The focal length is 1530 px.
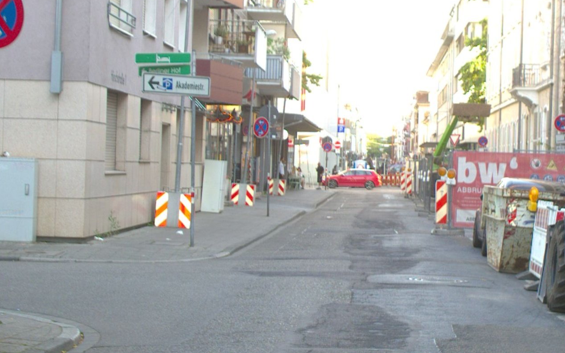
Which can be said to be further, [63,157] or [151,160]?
[151,160]

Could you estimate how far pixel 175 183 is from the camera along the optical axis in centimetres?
3701

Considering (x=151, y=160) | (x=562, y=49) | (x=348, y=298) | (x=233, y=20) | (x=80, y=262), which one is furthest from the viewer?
(x=562, y=49)

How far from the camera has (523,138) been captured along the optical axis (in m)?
75.5

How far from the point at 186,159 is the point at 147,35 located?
22.5ft

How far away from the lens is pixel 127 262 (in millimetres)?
25629

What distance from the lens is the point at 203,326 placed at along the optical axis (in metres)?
16.0

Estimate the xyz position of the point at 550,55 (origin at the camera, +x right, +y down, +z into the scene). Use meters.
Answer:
(11.34, -5.10, 64.65)

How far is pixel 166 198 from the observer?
1357 inches

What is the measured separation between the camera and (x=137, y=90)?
3024 centimetres

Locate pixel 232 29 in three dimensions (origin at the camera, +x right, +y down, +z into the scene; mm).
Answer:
(-1591, -4672, 49068)

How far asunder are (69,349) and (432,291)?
25.5 ft

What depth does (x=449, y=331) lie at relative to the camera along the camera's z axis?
15719 millimetres

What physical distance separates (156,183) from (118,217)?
4.57 metres

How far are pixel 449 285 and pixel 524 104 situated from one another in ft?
183

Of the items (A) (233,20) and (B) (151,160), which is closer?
(B) (151,160)

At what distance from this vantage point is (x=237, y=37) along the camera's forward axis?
4568 centimetres

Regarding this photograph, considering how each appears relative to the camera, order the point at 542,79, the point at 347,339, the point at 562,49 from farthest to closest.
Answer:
the point at 542,79 → the point at 562,49 → the point at 347,339

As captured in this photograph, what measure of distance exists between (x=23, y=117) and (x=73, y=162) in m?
1.18

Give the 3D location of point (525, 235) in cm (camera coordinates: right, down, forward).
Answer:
(348, 84, 2183)

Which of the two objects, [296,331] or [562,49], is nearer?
[296,331]

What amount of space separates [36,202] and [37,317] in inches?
371

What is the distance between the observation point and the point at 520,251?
22017 mm
